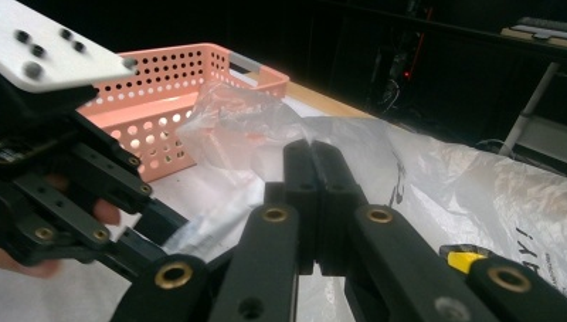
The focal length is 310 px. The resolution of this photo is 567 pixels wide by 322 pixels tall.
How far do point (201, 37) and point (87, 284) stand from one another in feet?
4.376

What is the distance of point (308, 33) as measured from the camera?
1.426 meters

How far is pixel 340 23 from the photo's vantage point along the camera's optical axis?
52.39 inches

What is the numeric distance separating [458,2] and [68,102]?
203.1 cm

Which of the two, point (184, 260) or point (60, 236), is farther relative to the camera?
point (60, 236)

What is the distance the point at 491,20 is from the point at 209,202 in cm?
184.8

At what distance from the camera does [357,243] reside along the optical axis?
70 mm

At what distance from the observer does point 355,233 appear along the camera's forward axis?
0.072 metres

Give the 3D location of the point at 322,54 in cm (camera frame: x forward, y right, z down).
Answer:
(144.1, 18.3, -50.0)

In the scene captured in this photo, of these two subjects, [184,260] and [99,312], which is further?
[99,312]

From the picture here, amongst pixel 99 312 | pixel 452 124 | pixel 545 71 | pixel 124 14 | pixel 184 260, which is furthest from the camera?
pixel 452 124

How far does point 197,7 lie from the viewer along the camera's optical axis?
129.8 cm

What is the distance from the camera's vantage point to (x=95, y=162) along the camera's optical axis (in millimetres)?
176

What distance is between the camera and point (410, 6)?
177.8cm

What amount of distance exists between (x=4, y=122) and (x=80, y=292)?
0.148m

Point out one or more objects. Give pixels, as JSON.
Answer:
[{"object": "bag", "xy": [440, 179]}]

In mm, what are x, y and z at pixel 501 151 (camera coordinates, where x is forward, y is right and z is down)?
(1433, 1021, -47)

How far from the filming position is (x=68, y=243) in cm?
14.3
